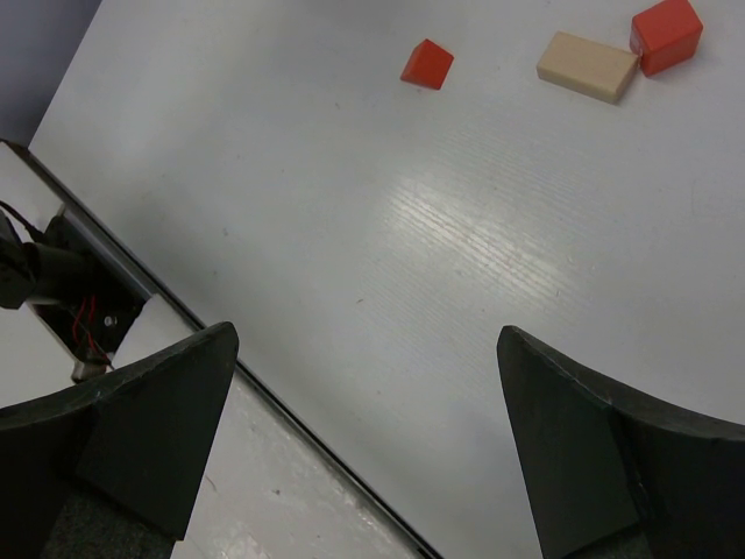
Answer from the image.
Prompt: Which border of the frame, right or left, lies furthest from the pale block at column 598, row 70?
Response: left

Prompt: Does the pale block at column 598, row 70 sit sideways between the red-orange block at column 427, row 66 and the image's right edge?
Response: yes

